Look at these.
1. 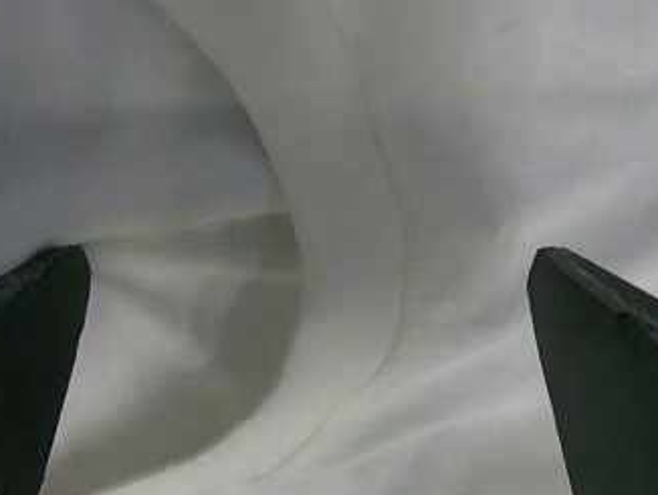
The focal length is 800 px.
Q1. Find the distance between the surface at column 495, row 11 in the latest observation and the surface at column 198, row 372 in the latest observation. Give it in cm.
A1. ~9.7 cm.

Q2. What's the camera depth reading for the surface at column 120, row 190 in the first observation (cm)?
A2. ~14.5 cm.

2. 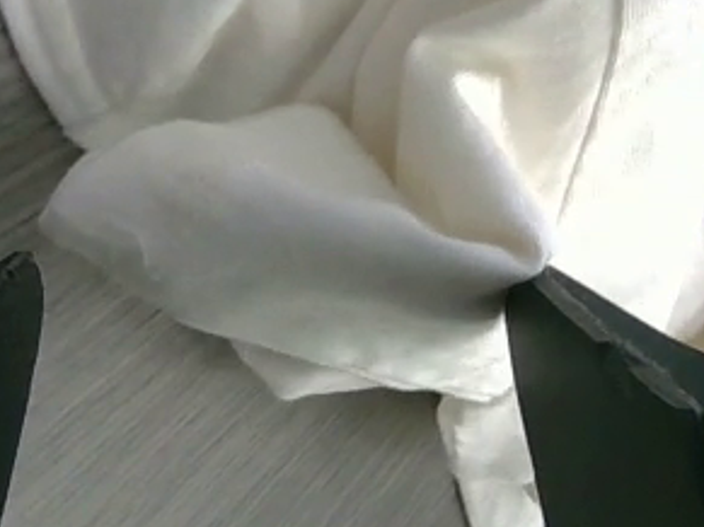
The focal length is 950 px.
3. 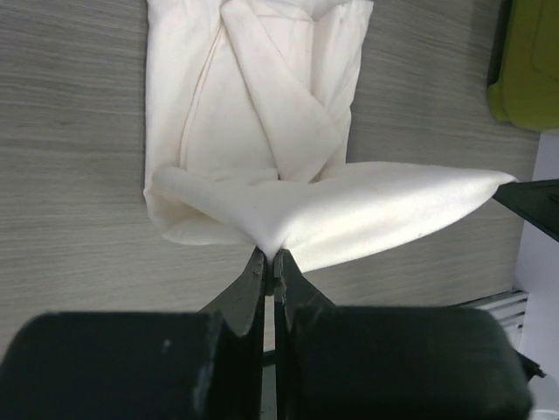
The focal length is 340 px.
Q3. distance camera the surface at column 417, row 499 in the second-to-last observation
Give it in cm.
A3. ~32.6 cm.

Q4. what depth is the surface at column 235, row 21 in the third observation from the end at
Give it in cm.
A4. ~13.5 cm.

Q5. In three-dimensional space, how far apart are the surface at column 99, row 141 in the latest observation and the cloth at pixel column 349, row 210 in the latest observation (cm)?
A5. ~22.8 cm.

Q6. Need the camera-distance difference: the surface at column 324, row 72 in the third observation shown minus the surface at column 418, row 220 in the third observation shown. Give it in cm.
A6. ~15.9 cm.

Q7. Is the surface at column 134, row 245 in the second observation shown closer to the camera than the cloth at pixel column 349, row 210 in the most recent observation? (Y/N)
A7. Y.

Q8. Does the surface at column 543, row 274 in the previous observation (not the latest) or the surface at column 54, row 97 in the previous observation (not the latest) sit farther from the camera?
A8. The surface at column 54, row 97 in the previous observation (not the latest).

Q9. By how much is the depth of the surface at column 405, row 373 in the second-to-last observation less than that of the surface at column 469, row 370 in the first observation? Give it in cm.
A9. 3.2 cm.

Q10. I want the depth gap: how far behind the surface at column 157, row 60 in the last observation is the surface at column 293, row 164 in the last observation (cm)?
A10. ~9.0 cm.

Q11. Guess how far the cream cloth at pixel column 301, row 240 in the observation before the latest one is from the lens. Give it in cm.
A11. ~14.3 cm.

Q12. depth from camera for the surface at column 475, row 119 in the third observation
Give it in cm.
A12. ~53.0 cm.

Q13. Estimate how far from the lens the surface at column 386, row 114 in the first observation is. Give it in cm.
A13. ~15.4 cm.

